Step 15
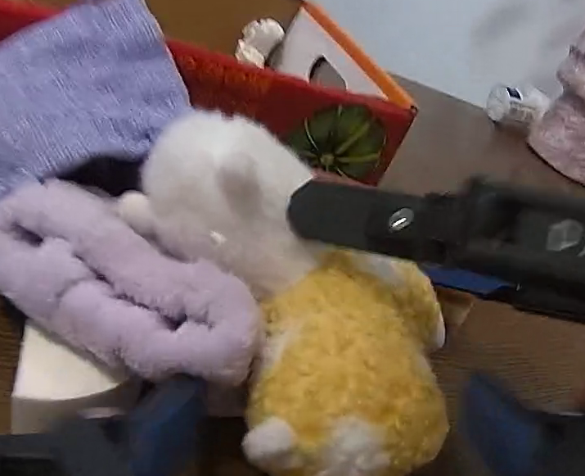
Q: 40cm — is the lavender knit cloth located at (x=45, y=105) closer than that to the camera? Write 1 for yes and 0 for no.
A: 1
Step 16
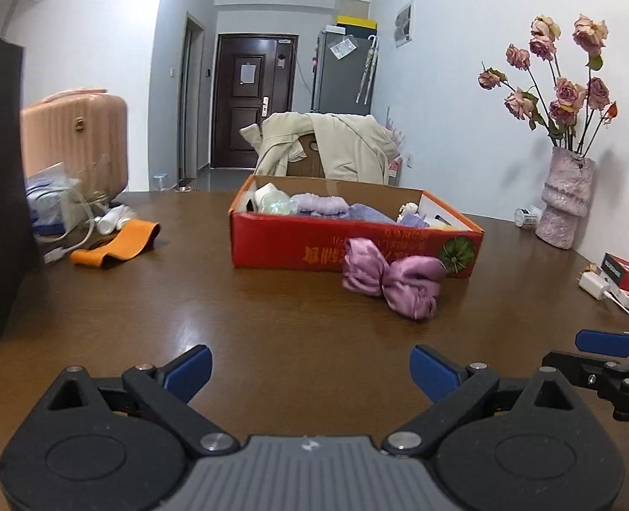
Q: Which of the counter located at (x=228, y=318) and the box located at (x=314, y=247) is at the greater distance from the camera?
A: The box is more distant.
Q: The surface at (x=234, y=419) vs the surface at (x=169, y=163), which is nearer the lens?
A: The surface at (x=234, y=419) is nearer.
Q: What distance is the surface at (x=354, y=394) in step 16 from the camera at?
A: I'd say 22.4cm.
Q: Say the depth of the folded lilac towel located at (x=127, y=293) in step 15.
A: About 16.4cm.
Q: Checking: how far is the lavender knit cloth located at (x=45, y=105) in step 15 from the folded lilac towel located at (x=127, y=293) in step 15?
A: About 8.2cm apart.
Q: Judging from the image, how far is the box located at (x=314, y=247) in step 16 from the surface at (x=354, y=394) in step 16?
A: Looks like 19.2cm.
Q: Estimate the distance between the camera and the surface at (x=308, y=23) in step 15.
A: Around 47.3cm.
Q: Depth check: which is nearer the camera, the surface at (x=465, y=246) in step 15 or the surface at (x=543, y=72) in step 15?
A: Closer: the surface at (x=465, y=246) in step 15
